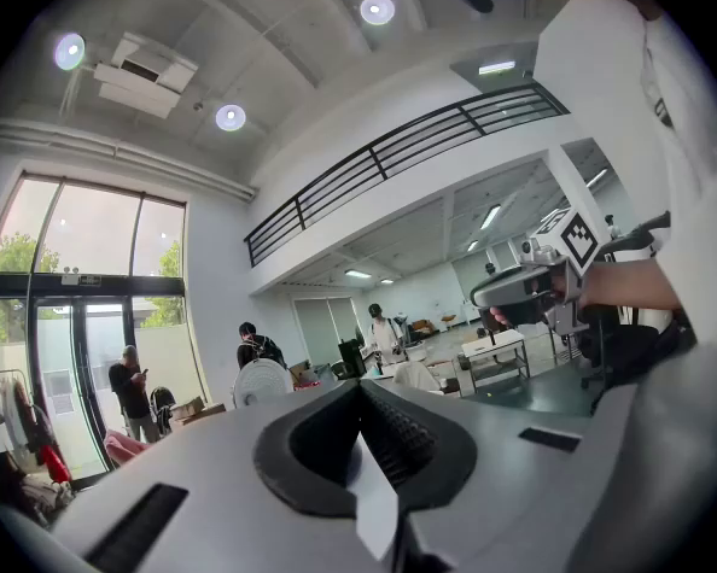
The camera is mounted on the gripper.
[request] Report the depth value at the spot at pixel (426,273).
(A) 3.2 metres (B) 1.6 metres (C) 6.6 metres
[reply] C
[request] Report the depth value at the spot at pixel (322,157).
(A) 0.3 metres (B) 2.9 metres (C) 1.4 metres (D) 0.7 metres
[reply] B
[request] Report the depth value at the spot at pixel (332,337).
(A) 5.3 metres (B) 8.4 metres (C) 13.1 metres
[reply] A
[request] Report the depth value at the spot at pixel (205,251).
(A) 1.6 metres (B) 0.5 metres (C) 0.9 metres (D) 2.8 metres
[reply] D
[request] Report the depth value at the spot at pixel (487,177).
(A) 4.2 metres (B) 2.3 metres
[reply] B
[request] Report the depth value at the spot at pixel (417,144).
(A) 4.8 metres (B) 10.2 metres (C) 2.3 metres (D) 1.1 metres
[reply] C
